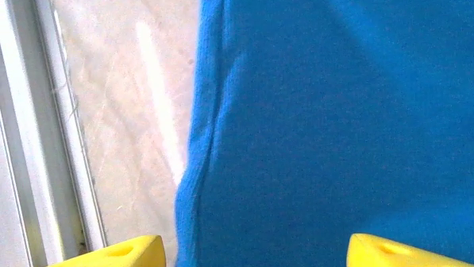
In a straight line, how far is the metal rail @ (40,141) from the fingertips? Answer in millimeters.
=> 127
